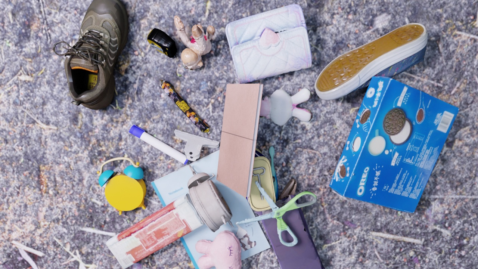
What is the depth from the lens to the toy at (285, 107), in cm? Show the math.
Edge pixels: (259, 114), (312, 114)
Actual span parallel to the image plane ~ 11.0 cm
Apparent span = 312 - 259 = 53 px
Focal length ~ 340 px
Depth = focal length * actual span / apparent span = 340 * 11.0 / 53 = 70.6 cm
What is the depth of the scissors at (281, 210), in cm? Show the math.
Edge pixels: (255, 181), (309, 205)
Actual span parallel to the image plane ~ 11.7 cm
Apparent span = sqrt((309 - 255)**2 + (205 - 181)**2) = 59 px
Depth = focal length * actual span / apparent span = 340 * 11.7 / 59 = 67.4 cm
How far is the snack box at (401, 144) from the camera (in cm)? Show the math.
Edge pixels: (417, 89), (369, 202)
Actual span parallel to the image plane ~ 24.5 cm
Apparent span = sqrt((417 - 369)**2 + (202 - 89)**2) = 123 px
Depth = focal length * actual span / apparent span = 340 * 24.5 / 123 = 67.7 cm
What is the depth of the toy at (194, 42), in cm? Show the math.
Edge pixels: (175, 15), (200, 67)
Actual span parallel to the image plane ~ 11.7 cm
Apparent span = sqrt((200 - 175)**2 + (67 - 15)**2) = 58 px
Depth = focal length * actual span / apparent span = 340 * 11.7 / 58 = 68.6 cm
